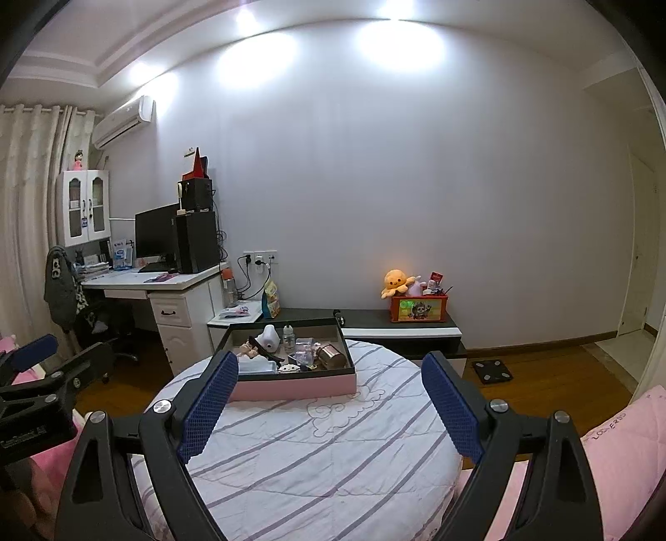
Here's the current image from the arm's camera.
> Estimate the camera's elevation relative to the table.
~319 mm.
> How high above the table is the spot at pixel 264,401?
~0 mm.
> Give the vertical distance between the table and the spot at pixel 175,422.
~261 mm.
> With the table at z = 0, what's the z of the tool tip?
~246 mm.
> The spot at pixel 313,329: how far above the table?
~27 mm.
